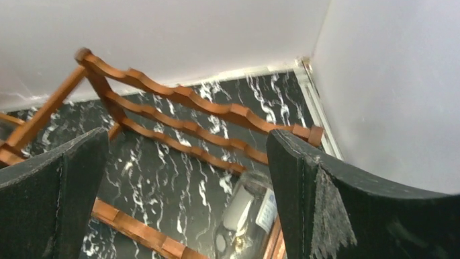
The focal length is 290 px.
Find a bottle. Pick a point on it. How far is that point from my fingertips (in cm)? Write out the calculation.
Where the fingertips would meet: pixel (187, 135), depth ≈ 14.9 cm
Bottle: pixel (249, 215), depth ≈ 51.7 cm
Forward = object depth - fingertip depth = 51.7 - 14.9 = 36.8 cm
Right of the fingertips ≈ 9.0 cm
Down from the fingertips ≈ 18.7 cm
Distance = √(forward² + right² + down²) = √(36.8² + 9.0² + 18.7²) = 42.2 cm
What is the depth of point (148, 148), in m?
0.700
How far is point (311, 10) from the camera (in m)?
0.690
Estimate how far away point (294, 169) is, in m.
0.109
